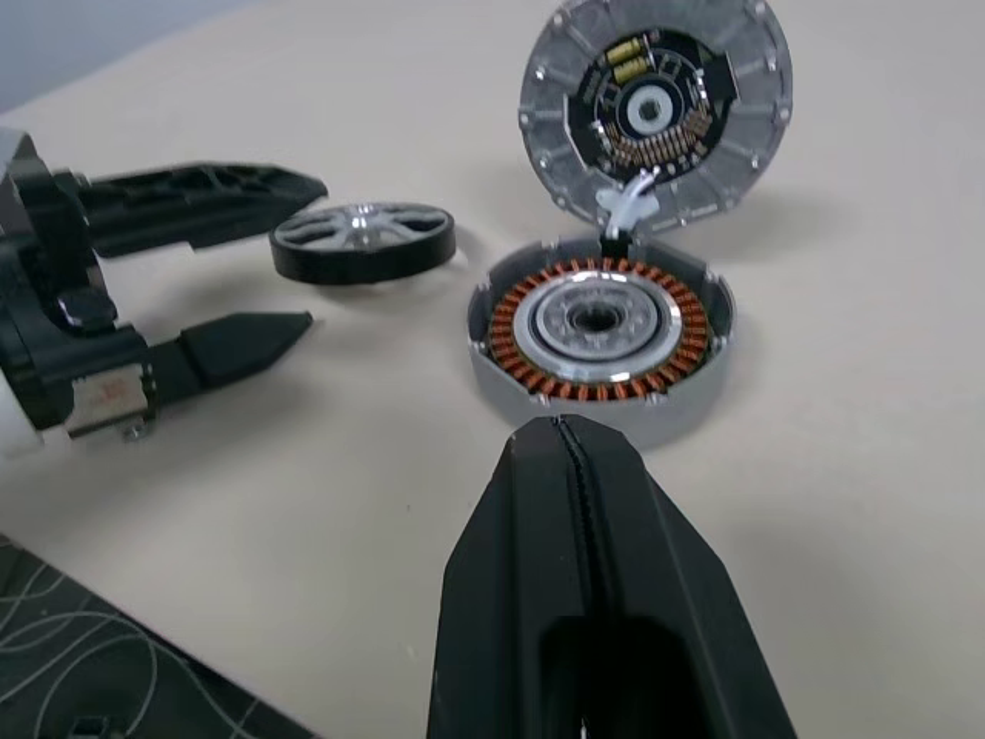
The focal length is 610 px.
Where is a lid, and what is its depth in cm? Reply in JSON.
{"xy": [654, 99], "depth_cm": 21.2}
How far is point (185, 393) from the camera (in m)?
0.237
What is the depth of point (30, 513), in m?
0.217
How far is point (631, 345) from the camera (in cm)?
20.2
